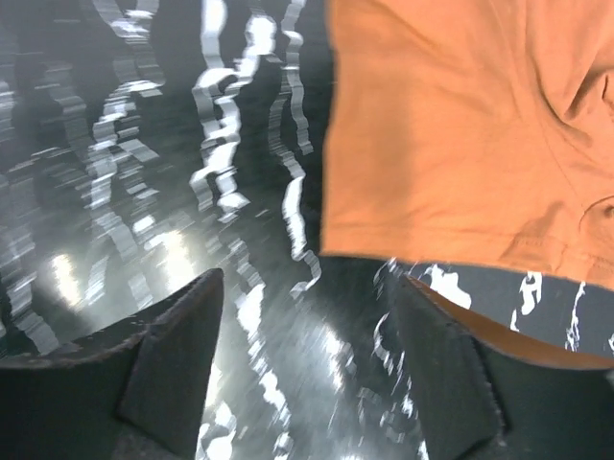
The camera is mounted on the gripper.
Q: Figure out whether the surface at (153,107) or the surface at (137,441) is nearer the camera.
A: The surface at (137,441).
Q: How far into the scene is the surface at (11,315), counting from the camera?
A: 24.2 centimeters.
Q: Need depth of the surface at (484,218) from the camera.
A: 22.4 centimeters.
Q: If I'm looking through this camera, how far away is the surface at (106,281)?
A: 23.8 centimeters.
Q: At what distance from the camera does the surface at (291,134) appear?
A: 22.1 centimeters.
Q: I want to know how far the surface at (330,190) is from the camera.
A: 22.0 centimeters.
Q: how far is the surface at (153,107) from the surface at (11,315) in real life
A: 16.5 centimeters.
